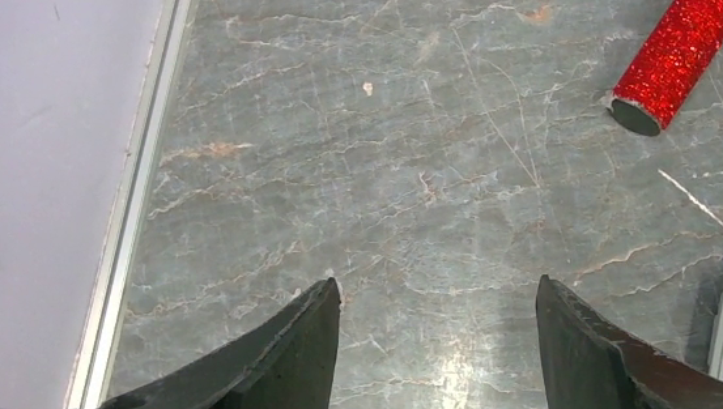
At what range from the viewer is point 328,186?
0.39 meters

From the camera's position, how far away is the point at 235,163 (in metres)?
0.42

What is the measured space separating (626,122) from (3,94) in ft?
1.30

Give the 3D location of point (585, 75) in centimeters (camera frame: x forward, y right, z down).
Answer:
(35.4, 14.5, -8.4)

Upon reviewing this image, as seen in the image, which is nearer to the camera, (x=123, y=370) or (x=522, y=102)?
(x=522, y=102)

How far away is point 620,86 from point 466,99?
0.10 m

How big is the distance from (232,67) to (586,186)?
0.27m

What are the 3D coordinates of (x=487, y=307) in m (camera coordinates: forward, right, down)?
(0.340, 0.077, 0.064)

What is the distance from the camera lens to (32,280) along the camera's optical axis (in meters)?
0.43

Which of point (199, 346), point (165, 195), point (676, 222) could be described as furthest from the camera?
point (165, 195)

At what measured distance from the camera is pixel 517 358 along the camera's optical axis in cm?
32.7

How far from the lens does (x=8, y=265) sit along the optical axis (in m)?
0.41

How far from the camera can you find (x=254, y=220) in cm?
40.2

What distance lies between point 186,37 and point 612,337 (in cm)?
42.6

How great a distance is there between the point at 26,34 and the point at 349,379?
31.2 centimetres

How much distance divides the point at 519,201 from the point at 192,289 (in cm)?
22.8

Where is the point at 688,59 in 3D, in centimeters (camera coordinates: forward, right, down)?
(30.5, 18.8, -8.5)

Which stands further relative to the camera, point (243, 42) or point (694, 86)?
point (243, 42)

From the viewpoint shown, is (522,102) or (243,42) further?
(243,42)

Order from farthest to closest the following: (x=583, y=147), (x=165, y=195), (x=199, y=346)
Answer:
(x=165, y=195), (x=199, y=346), (x=583, y=147)

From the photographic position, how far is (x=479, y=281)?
345mm

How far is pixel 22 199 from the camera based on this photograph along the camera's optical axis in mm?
420

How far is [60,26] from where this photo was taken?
17.22 inches
